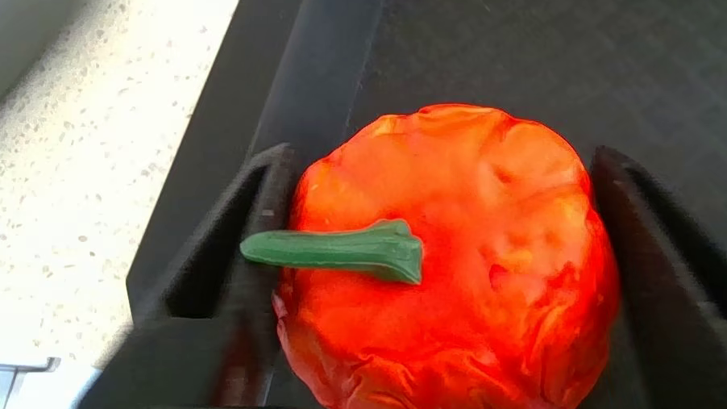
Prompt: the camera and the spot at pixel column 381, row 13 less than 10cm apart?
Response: nope

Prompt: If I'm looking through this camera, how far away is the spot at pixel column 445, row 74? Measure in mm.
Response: about 176mm

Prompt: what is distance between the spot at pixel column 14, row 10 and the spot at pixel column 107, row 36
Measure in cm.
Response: about 3.5cm

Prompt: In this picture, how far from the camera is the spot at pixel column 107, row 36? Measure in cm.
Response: about 24.5cm

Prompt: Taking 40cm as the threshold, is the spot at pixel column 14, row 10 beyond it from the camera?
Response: nope

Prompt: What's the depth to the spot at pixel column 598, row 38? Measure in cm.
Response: about 16.3cm

